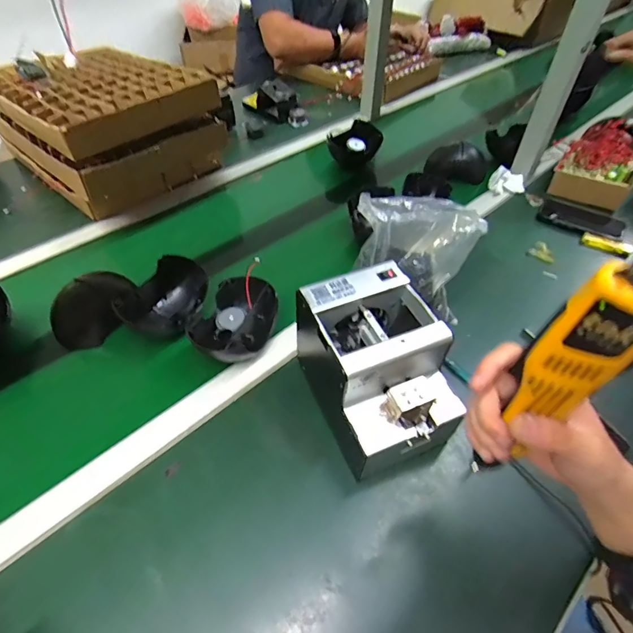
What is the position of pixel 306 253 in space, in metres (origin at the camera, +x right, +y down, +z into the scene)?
(-0.019, -0.121, 0.782)

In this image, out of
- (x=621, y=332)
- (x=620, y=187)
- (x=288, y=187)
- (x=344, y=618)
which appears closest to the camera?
(x=621, y=332)

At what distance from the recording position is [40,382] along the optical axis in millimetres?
627

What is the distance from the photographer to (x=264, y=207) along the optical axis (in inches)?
39.80

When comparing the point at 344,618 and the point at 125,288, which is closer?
the point at 344,618

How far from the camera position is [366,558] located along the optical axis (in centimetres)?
41.1

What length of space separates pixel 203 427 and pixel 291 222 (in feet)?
1.83

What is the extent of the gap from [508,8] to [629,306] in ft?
5.92

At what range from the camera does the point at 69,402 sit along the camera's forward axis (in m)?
0.65

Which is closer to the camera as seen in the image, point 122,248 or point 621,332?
point 621,332

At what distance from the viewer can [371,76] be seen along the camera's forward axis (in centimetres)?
103.1

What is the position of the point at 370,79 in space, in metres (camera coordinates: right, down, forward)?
(0.139, -0.607, 1.044)

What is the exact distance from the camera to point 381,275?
46.5 centimetres

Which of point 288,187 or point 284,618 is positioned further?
point 288,187

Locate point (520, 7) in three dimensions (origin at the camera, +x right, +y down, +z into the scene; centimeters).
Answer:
(74.2, -112.3, 147.6)

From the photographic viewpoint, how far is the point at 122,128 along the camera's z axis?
70.4 cm

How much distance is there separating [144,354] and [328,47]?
106.7 centimetres

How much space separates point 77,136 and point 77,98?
0.15 m

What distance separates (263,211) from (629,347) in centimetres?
90.4

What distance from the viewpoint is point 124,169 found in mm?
727

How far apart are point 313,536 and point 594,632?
1.272ft

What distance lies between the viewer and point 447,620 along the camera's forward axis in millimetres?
375

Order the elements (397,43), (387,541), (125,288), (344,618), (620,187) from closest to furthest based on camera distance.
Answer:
(344,618)
(387,541)
(125,288)
(620,187)
(397,43)
